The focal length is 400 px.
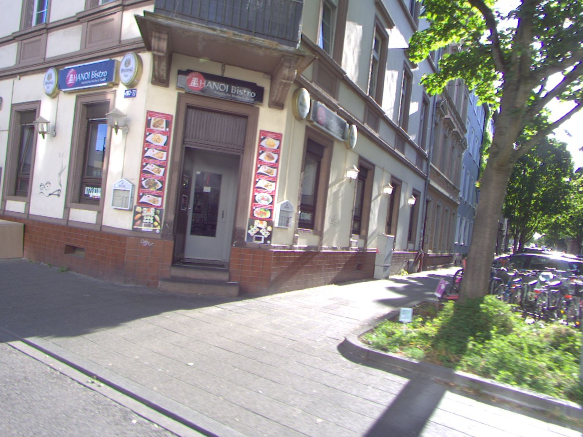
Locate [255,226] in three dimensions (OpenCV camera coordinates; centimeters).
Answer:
(-69, 16, 759)

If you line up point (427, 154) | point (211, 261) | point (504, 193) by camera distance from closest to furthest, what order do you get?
point (504, 193), point (211, 261), point (427, 154)

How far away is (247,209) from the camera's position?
759 cm

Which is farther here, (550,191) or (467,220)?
(467,220)

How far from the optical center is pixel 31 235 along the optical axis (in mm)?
8698

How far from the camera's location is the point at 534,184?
26563mm

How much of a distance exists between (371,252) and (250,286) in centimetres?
598

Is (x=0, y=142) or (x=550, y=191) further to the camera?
(x=550, y=191)

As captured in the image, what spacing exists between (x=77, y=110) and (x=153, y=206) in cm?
291

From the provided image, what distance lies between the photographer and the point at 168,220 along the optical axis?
723 centimetres

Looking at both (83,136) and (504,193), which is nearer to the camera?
(504,193)

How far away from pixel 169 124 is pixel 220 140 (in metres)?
0.95

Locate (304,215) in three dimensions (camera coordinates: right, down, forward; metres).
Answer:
(0.32, -0.06, 9.42)

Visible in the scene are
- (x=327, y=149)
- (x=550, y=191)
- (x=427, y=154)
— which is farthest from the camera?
(x=550, y=191)

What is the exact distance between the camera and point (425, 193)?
1827cm

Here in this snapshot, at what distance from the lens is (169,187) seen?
285 inches

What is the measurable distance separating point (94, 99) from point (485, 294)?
7897 millimetres

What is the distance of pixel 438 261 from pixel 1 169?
1984 centimetres

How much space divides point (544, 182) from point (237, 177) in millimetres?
25662

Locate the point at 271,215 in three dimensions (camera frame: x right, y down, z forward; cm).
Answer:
(-38, -6, 769)

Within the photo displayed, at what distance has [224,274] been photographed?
732cm

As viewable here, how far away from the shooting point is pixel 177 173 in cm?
728

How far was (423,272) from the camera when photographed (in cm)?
1872
